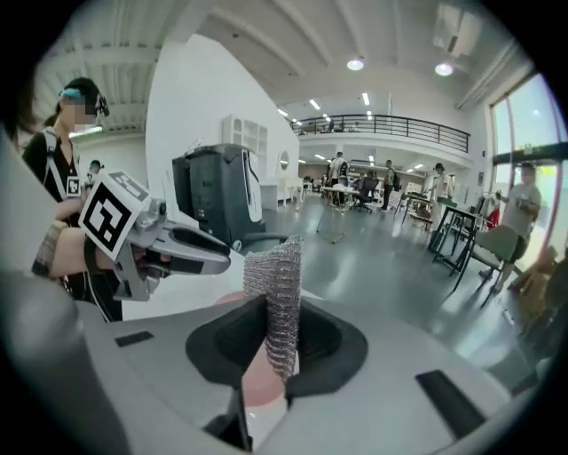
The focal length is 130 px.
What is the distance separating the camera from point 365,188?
10.310 ft

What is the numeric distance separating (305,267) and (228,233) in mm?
784

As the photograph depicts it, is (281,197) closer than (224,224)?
No

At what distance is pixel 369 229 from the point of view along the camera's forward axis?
2.178 m

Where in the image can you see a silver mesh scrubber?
[277, 292]

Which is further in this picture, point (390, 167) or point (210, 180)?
point (390, 167)

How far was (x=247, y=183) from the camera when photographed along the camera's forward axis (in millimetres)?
1271

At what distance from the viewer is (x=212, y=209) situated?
1129 millimetres

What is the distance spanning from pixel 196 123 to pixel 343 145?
516.4cm

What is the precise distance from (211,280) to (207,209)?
97.1 centimetres

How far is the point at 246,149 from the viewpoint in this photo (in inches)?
46.18

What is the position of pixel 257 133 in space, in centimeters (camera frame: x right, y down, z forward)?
(-48.2, -193.4, 235.0)

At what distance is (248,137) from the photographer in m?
2.222

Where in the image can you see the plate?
[258, 378]

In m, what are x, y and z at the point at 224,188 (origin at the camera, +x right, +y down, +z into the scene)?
(-0.499, -0.350, 1.081)

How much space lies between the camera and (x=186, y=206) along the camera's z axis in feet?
4.607

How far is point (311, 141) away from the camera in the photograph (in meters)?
5.094

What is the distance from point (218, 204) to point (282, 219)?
4.908 feet

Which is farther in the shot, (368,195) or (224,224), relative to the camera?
(368,195)
